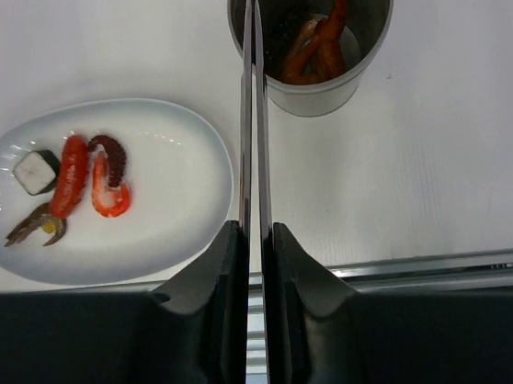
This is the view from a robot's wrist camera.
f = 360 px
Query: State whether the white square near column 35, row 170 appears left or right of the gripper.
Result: left
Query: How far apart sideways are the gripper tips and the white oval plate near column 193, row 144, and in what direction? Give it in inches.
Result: 3 to the left
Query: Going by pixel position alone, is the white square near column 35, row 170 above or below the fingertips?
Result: above
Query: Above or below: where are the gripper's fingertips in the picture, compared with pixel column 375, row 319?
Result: above
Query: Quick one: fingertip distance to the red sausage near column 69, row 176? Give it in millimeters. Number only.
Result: 319
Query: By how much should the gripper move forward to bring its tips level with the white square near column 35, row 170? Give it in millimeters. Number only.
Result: 185
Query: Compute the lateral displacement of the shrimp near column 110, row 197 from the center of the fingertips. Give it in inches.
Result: 6 to the left
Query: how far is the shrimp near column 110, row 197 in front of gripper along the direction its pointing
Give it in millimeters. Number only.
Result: 166
